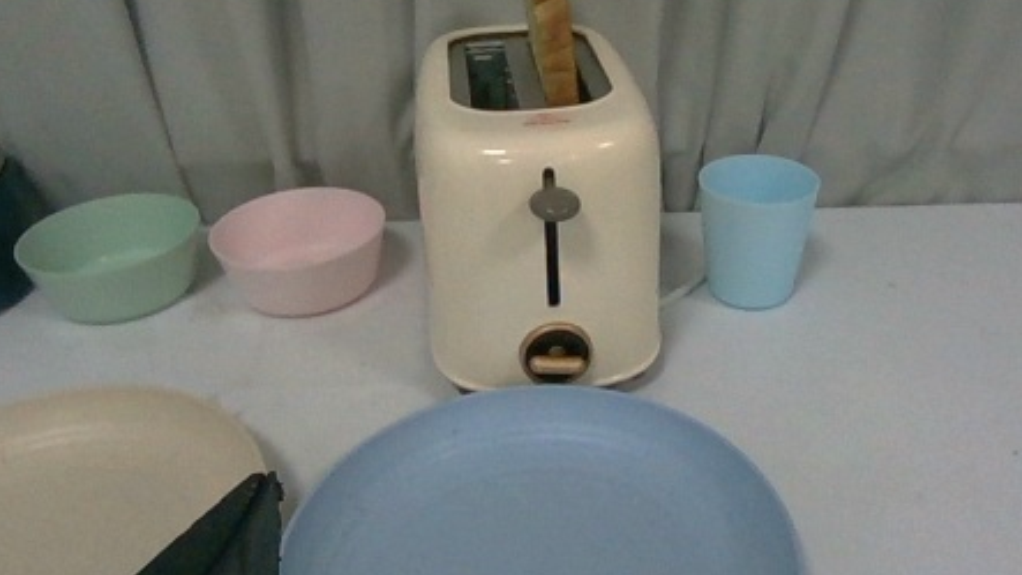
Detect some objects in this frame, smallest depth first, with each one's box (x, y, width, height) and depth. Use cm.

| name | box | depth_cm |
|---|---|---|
| cream toaster | [415, 25, 245, 365] | 46.5 |
| light blue cup | [699, 155, 122, 154] | 56.7 |
| pink bowl | [210, 187, 175, 129] | 68.7 |
| green bowl | [14, 194, 187, 129] | 68.8 |

